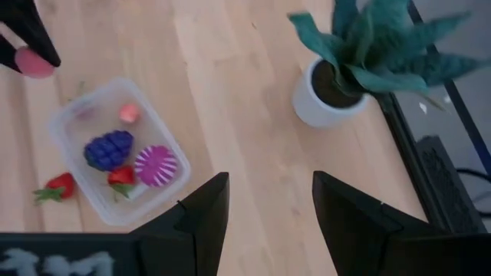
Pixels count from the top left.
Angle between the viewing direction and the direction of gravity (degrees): 15
